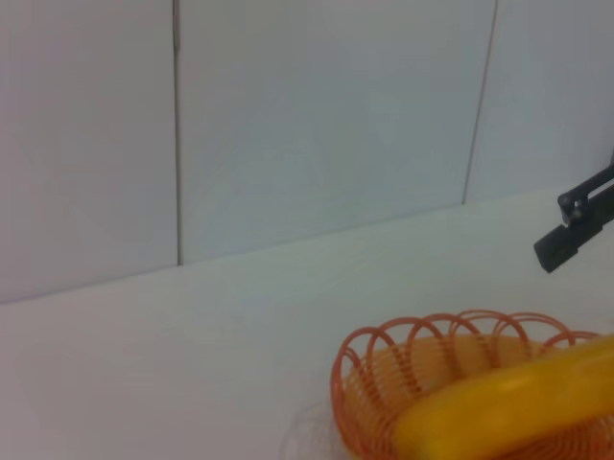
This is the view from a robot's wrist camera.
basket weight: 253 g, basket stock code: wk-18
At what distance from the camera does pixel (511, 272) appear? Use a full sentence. The depth of pixel (511, 272) is 54.6 centimeters.
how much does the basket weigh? the basket weighs 253 g.
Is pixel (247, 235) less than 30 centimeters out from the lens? No
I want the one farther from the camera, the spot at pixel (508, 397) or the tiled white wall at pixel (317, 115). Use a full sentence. Measured from the camera, the farther of the spot at pixel (508, 397) and the tiled white wall at pixel (317, 115) is the tiled white wall.
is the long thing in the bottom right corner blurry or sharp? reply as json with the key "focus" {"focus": "blurry"}
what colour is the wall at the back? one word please white
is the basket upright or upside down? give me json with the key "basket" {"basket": "upright"}
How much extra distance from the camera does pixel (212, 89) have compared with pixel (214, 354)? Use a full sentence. How much farther pixel (212, 89) is than pixel (214, 354) from the camera: 7.2 centimeters.
